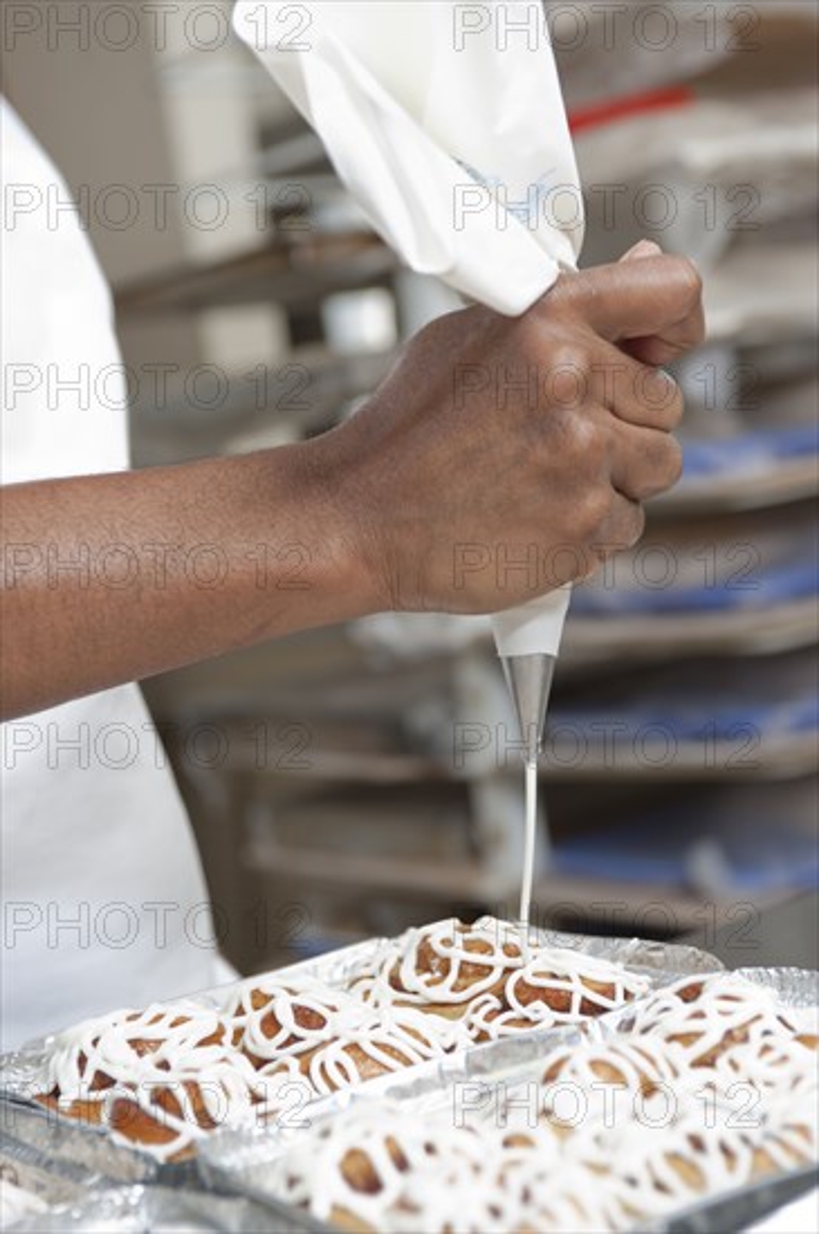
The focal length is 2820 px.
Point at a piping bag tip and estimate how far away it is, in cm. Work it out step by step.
Location: (532, 660)
Endpoints: (528, 761), (535, 600)
Size in the image = sqrt((535 - 528)**2 + (761 - 600)**2) = 161 px
Real size ~ 5.3 cm
Distance from the camera = focal length * real size / size in the image = 2820 * 5.3 / 161 = 92.8 cm
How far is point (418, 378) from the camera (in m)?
0.903
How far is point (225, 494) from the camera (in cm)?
90.4
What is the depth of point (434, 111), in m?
0.871
